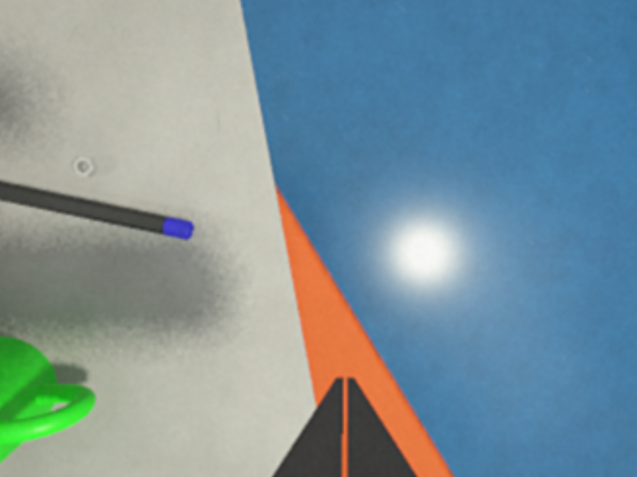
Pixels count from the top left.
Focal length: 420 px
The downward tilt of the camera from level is 87 degrees.
